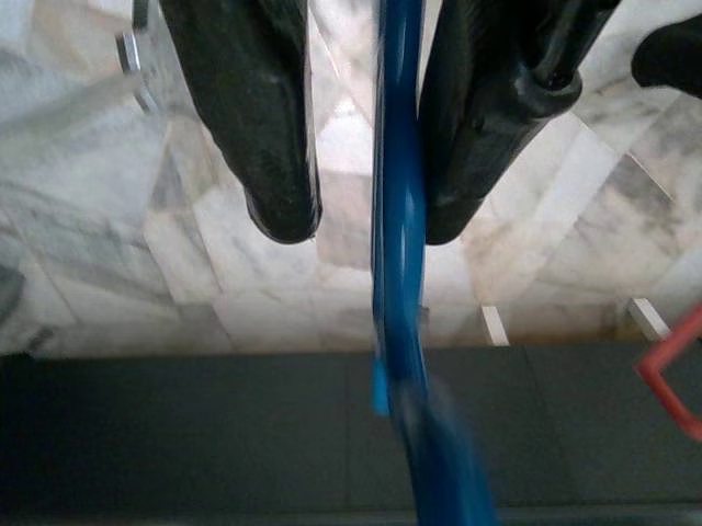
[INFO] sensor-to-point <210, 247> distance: 39.5 inches.
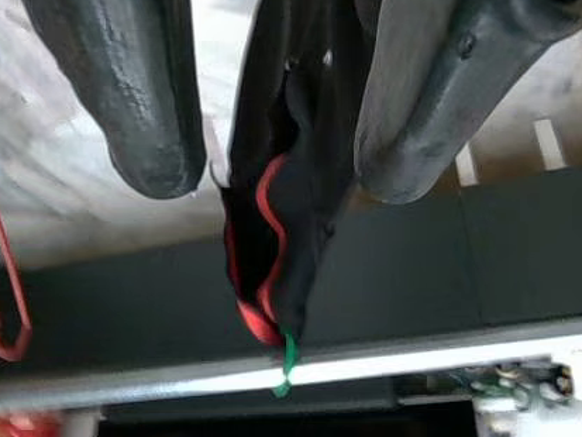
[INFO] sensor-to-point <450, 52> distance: 2.7 inches.
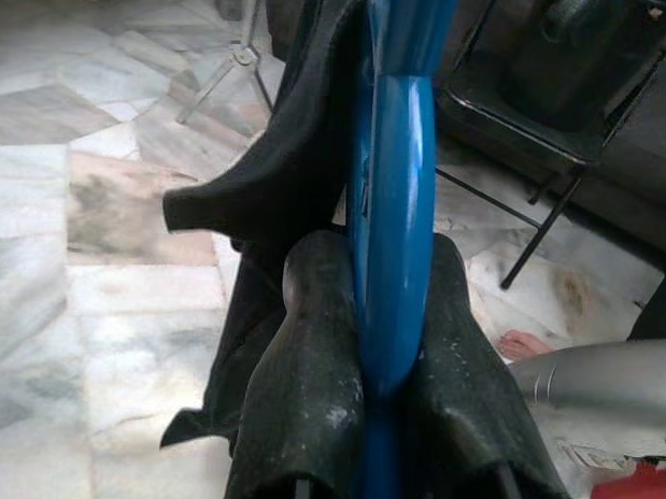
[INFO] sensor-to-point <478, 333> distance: 2.6 inches.
